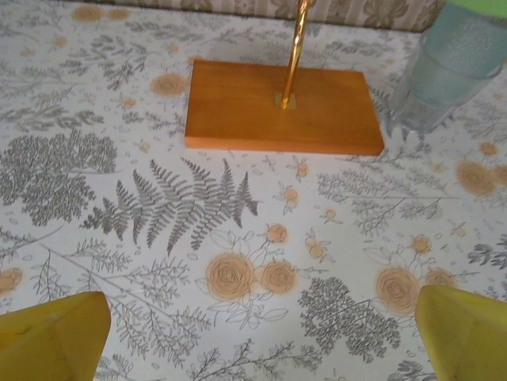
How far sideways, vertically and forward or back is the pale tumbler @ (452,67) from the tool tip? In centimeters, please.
right: 18.4, then up: 5.0, then forward: 24.5

